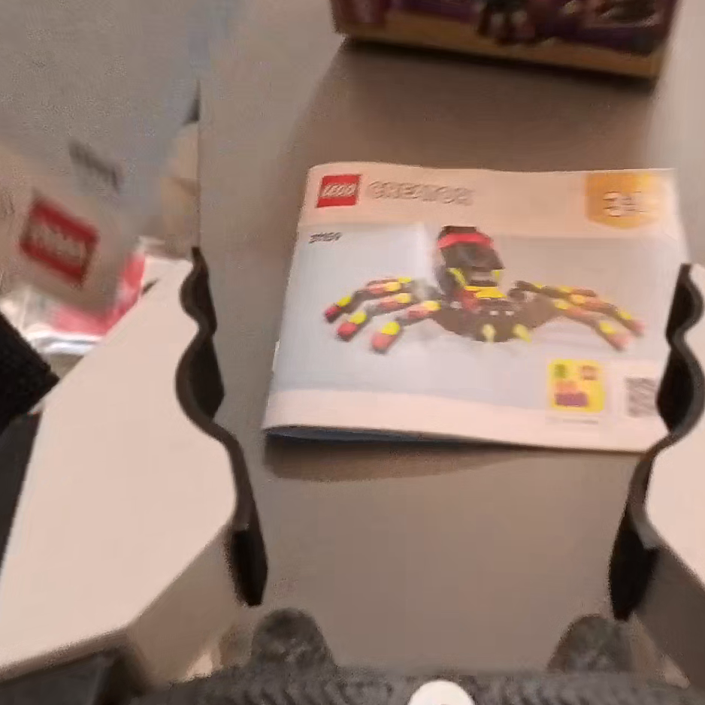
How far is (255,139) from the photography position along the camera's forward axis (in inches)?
9.98

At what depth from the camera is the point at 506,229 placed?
0.209 m

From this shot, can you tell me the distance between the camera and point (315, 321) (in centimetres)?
20.6

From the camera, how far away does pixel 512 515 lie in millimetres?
172

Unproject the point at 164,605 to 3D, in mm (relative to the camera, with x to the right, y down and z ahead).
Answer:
(-18, 25, 69)

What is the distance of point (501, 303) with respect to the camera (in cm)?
19.8

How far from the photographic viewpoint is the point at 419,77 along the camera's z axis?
24.8 centimetres

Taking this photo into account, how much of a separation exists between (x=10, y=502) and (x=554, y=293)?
16.2 cm

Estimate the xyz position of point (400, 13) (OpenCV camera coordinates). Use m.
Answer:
(0.022, -0.137, 0.231)

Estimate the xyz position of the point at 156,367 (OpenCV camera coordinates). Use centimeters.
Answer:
(-2.9, 0.1, 10.0)

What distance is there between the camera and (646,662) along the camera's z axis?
0.492 feet

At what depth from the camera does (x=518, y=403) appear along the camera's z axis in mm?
183

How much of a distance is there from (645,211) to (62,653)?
8.00 inches

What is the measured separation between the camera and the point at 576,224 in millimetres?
203
